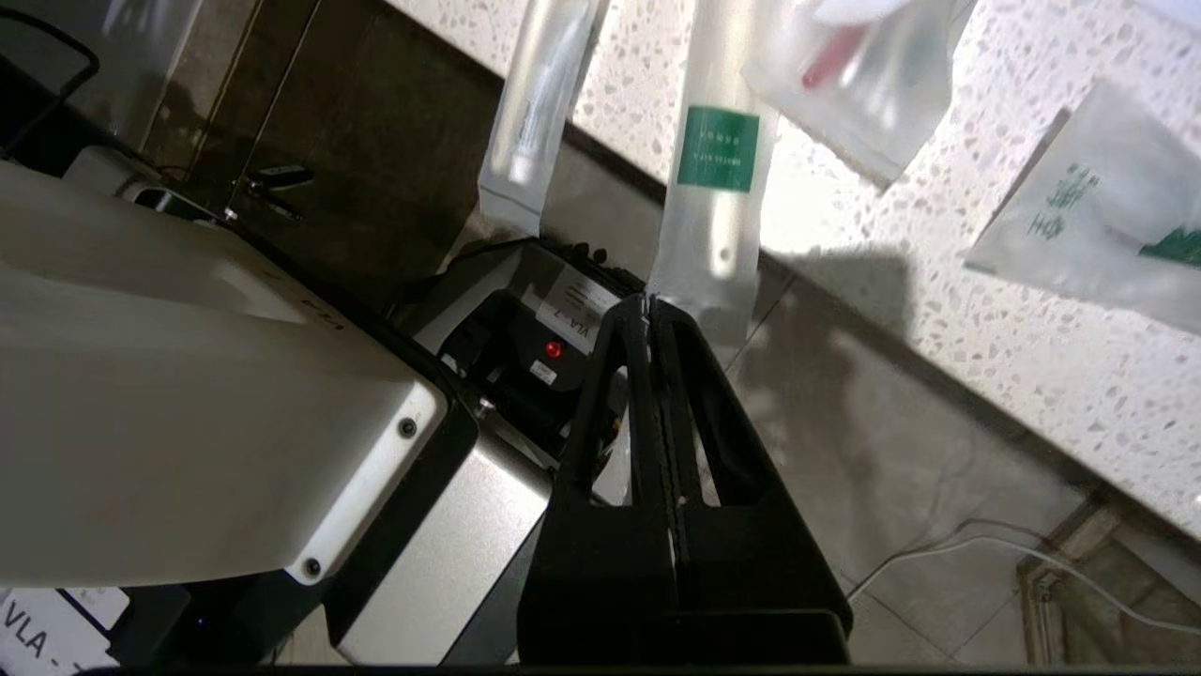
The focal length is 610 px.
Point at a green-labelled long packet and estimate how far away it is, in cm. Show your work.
Position in the image: (716, 170)
Opposite edges: (673, 166), (766, 182)
Size in the image = √((766 - 673)² + (182 - 166)²) = 94 px
Real size ≈ 3.6 cm
Depth = focal length × real size / size in the image = 610 × 3.6 / 94 = 23.4 cm
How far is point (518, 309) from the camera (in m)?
0.936
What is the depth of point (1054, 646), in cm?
96.0
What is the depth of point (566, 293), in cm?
90.7
